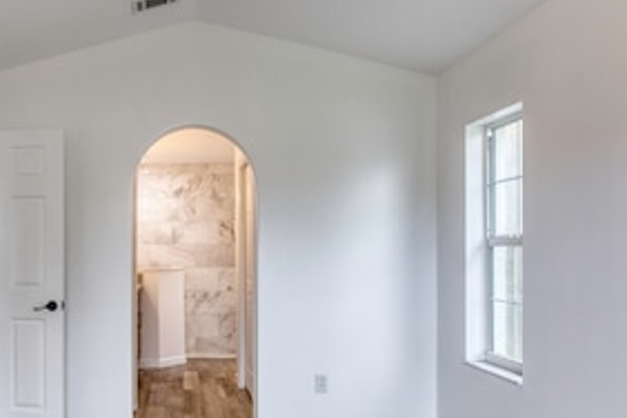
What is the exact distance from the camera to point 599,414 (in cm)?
266

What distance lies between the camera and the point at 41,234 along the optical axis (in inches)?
131

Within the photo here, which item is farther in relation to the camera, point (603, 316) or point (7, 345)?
point (7, 345)

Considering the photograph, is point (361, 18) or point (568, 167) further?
point (361, 18)

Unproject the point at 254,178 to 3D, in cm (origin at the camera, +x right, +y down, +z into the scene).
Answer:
(-43, -19, 392)

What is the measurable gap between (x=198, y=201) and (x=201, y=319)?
4.70ft

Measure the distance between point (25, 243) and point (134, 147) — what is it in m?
0.95

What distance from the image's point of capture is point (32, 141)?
133 inches

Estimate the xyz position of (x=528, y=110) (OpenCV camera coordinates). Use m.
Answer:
(0.97, -0.46, 3.25)

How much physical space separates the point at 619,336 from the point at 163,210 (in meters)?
5.27

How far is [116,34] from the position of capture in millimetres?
3673

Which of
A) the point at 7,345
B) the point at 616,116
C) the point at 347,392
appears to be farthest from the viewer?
the point at 347,392

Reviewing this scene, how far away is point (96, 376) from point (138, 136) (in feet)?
5.29

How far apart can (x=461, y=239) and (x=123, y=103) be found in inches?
89.4

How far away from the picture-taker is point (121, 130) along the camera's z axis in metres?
3.74

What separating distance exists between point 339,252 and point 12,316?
214cm

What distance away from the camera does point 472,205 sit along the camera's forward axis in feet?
12.5

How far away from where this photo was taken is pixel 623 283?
8.53ft

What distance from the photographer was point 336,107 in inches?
160

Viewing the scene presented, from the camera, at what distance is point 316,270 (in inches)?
155

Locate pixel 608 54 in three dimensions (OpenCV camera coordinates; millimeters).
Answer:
(1079, -583, 2719)

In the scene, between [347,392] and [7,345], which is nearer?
[7,345]

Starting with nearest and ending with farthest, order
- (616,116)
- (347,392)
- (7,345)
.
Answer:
(616,116) → (7,345) → (347,392)
